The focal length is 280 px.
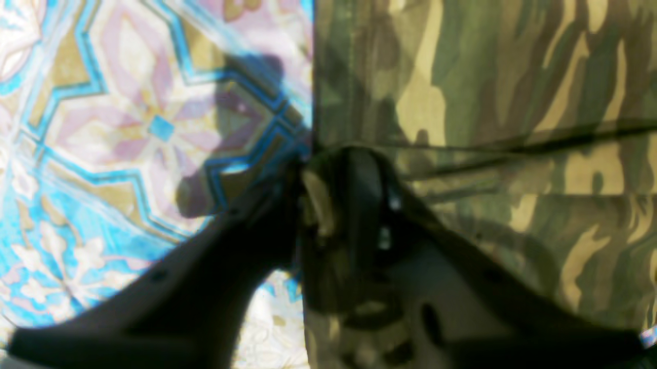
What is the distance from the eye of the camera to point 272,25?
98 mm

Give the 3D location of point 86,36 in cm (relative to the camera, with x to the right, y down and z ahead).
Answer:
(-8.6, -5.2, 9.5)

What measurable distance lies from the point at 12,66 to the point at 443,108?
157mm

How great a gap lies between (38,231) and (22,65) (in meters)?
0.07

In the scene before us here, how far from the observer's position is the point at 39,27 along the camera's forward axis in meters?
0.09

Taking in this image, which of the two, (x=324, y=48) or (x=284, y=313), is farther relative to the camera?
(x=284, y=313)

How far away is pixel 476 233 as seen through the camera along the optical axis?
0.13m

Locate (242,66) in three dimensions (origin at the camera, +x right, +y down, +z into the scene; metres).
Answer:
(-0.034, -0.045, 0.103)

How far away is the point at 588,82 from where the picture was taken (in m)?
0.11

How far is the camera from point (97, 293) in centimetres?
13.7

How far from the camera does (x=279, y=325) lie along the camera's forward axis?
0.15m

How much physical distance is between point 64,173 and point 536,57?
0.19 m

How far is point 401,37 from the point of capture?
0.10 m

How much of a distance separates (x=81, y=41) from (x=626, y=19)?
0.20 m

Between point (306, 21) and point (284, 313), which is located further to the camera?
point (284, 313)

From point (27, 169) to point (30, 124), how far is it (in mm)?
20

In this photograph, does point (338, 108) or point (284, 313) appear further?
point (284, 313)

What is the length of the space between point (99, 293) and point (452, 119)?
184 mm

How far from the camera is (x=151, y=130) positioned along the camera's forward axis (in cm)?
10.9

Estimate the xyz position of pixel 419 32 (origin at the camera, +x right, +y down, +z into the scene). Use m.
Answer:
(0.030, -0.055, 0.098)

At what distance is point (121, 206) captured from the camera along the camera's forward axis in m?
0.12
